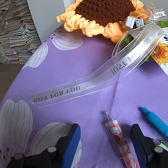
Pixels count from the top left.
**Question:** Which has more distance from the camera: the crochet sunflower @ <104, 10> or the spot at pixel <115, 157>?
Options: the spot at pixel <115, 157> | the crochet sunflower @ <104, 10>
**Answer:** the crochet sunflower @ <104, 10>

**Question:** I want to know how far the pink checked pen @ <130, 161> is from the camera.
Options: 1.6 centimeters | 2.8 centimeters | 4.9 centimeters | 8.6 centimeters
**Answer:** 8.6 centimeters

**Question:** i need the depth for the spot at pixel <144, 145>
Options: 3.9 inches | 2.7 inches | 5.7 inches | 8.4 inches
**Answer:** 2.7 inches

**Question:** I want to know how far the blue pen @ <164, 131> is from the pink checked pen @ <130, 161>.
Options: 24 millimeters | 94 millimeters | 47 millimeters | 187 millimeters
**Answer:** 47 millimeters

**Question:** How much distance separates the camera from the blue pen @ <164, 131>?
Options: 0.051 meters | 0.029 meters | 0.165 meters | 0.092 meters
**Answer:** 0.092 meters

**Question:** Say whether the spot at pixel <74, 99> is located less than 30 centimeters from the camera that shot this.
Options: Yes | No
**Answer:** Yes

